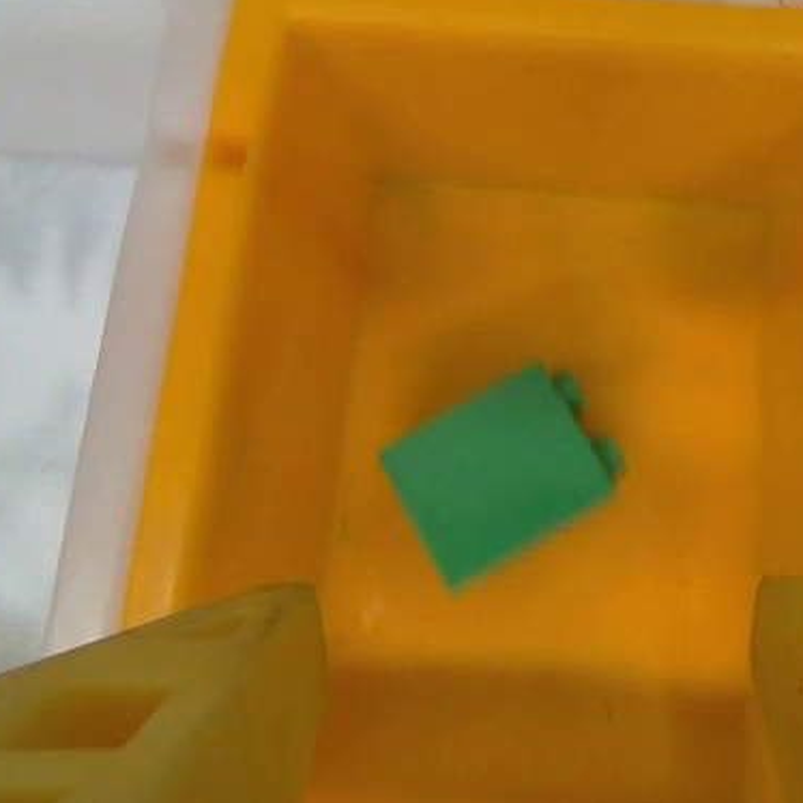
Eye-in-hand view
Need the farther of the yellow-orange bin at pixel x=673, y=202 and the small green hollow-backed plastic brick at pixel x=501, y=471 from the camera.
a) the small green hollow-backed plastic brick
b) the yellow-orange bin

b)

